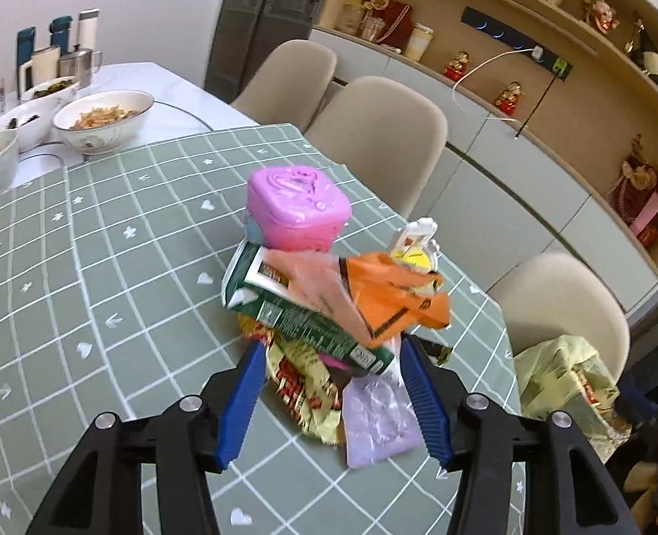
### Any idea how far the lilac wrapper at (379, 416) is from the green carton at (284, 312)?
12.4 centimeters

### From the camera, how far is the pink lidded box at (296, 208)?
23.8 centimeters

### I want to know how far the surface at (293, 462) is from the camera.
19.2 centimeters

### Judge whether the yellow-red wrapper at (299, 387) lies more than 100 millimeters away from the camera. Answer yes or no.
Yes

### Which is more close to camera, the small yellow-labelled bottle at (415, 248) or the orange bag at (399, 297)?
The orange bag

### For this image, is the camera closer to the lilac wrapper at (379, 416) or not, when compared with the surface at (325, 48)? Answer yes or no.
Yes

